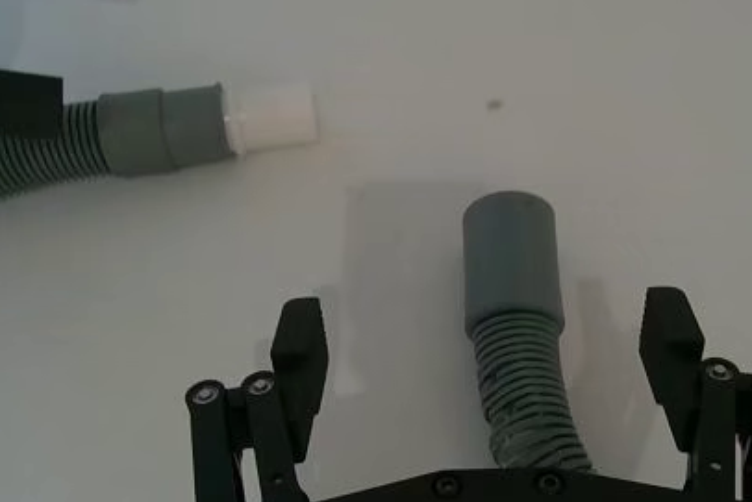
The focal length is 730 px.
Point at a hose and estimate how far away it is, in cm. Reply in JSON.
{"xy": [525, 402], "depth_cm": 16.7}
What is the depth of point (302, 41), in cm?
27.0
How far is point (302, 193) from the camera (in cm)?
23.7
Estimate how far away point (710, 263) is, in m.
0.228
